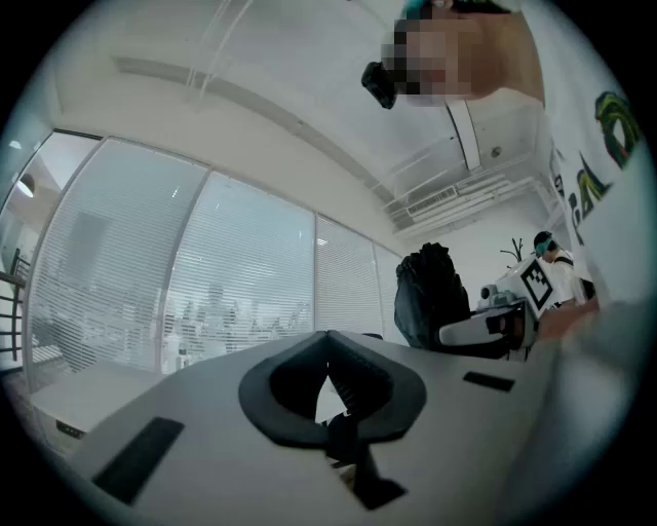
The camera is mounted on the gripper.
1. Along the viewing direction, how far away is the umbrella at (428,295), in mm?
199mm.
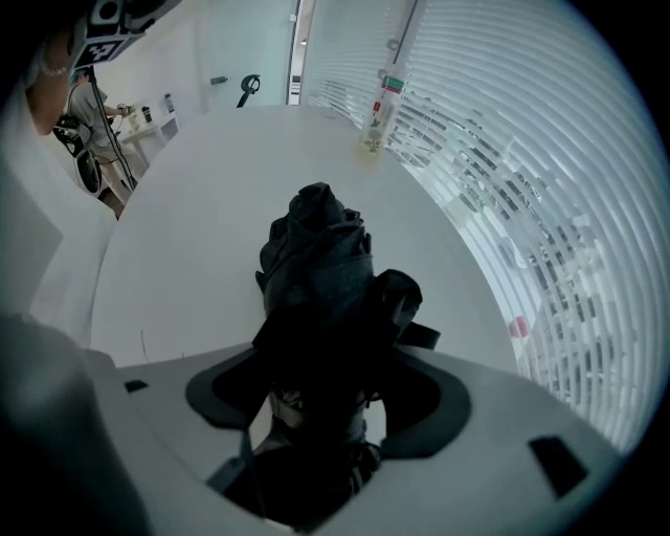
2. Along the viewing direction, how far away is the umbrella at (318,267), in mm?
78mm.
